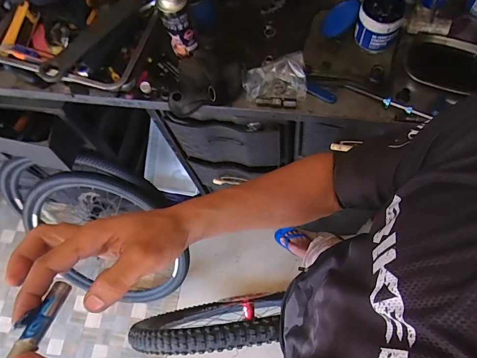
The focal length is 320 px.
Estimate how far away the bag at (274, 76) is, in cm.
75.9
